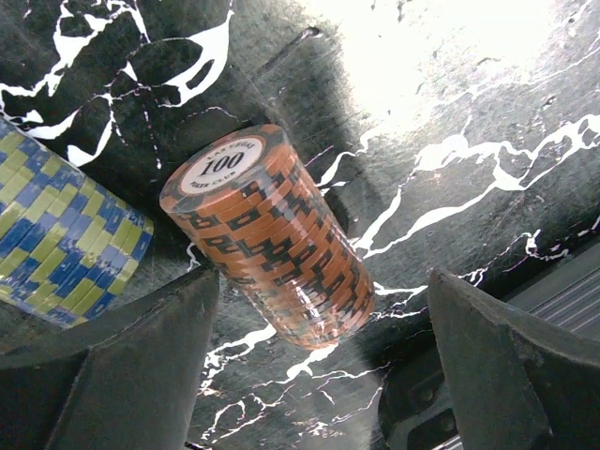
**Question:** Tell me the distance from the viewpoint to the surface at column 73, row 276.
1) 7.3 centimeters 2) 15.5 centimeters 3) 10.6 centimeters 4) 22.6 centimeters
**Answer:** 3

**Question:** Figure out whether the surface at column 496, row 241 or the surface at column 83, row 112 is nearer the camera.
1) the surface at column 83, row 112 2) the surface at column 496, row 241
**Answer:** 1

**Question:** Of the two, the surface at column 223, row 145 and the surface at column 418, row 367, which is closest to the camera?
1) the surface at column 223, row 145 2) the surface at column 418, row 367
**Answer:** 1

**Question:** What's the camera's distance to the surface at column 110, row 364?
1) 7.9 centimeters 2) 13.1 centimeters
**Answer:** 1

